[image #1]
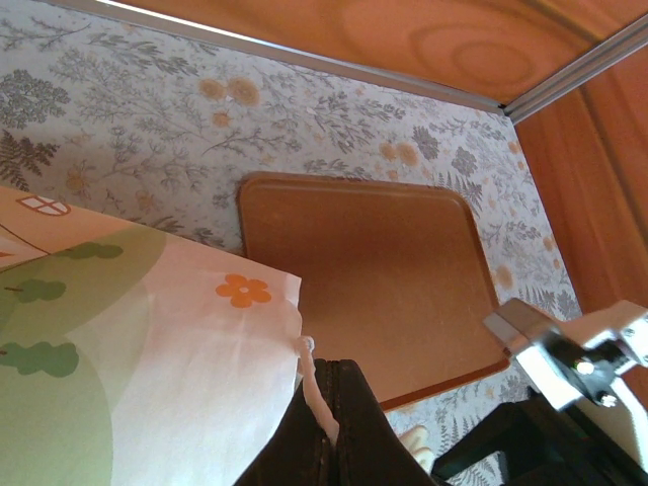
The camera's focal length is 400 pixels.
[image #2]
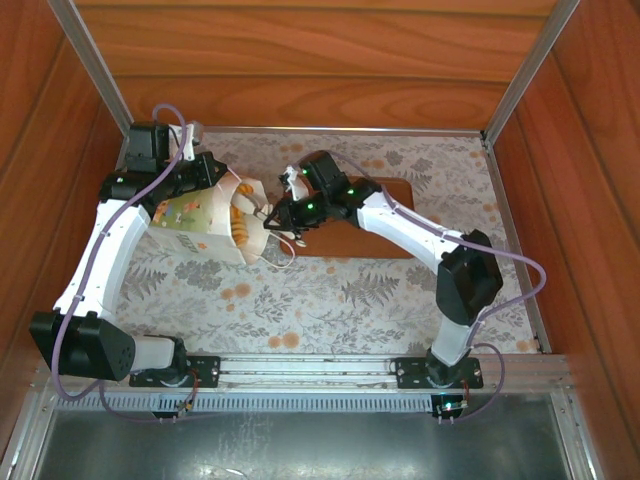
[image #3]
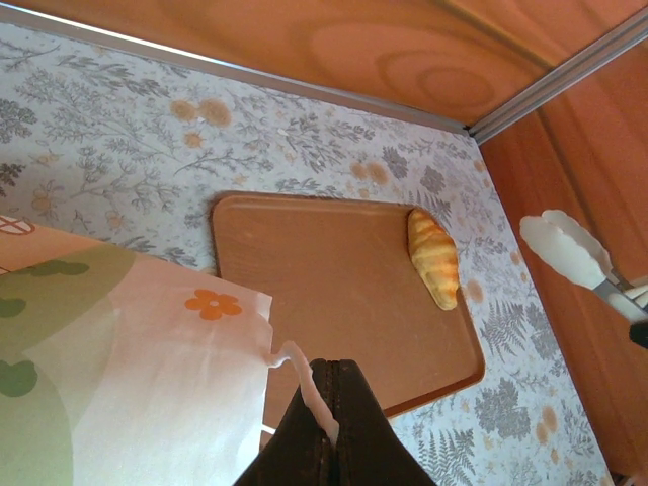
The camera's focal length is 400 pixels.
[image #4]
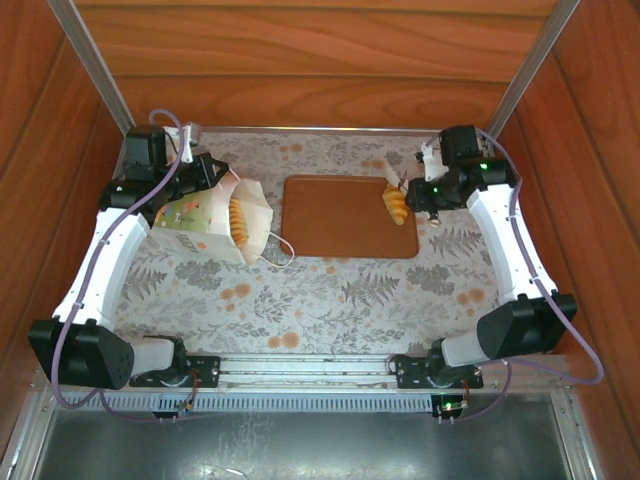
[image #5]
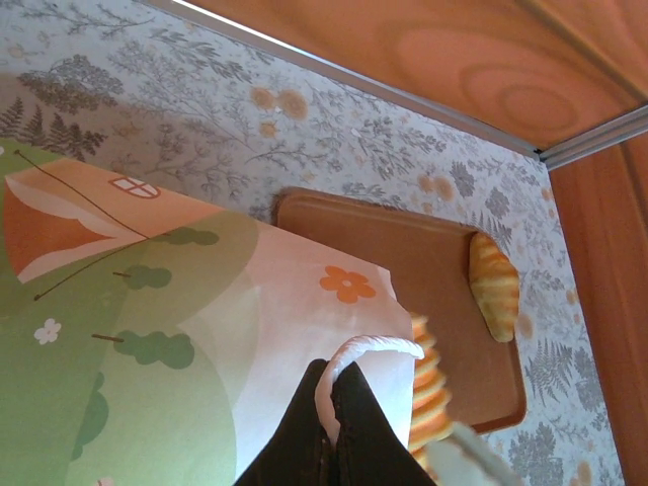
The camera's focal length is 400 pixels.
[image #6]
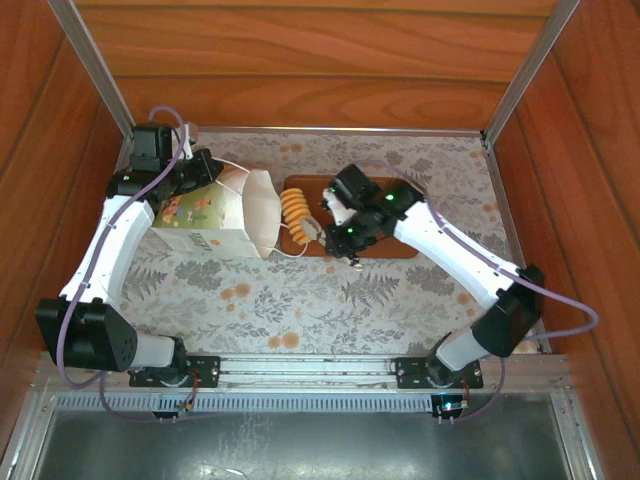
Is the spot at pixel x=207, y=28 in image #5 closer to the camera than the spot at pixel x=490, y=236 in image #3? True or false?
True.
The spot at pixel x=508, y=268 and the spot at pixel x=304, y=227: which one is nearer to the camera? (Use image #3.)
The spot at pixel x=304, y=227.
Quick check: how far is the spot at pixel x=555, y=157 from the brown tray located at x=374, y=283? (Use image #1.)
572 mm.
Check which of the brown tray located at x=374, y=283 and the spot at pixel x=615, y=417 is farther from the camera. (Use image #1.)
The brown tray located at x=374, y=283.
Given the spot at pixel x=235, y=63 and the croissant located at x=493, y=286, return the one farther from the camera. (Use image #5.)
The croissant located at x=493, y=286.
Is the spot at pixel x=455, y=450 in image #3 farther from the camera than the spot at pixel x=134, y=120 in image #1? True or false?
True.
